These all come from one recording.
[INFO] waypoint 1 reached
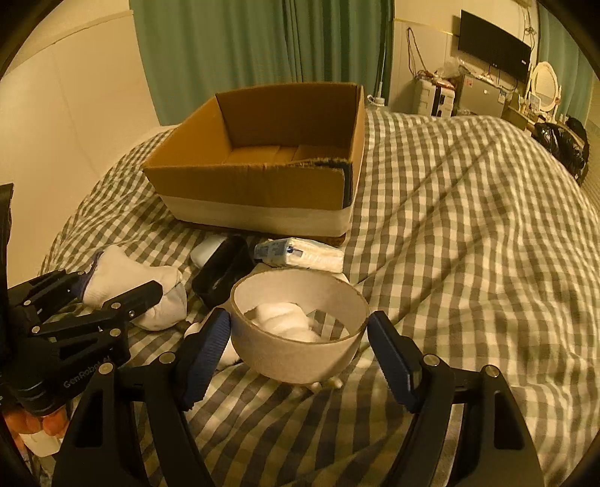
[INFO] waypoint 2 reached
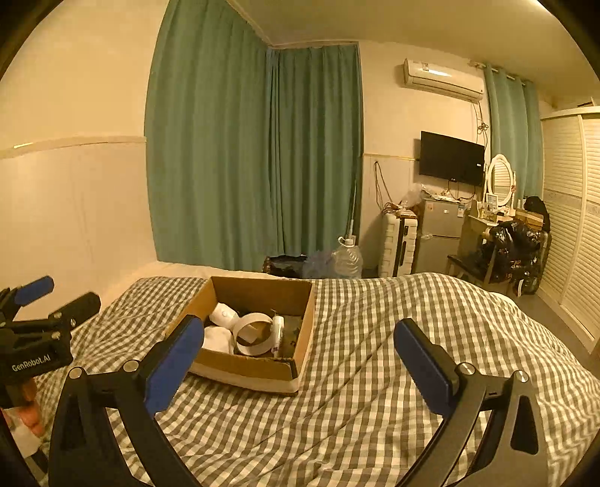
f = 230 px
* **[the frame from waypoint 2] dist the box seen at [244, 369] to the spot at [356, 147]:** 223.7 cm
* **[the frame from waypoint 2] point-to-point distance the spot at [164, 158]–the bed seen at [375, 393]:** 119.6 cm
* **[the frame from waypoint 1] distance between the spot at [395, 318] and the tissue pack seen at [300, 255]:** 9.3 cm
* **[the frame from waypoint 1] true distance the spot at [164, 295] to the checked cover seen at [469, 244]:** 27.1 cm
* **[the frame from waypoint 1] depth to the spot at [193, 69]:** 76.3 cm
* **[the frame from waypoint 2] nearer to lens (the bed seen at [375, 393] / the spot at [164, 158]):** the bed seen at [375, 393]
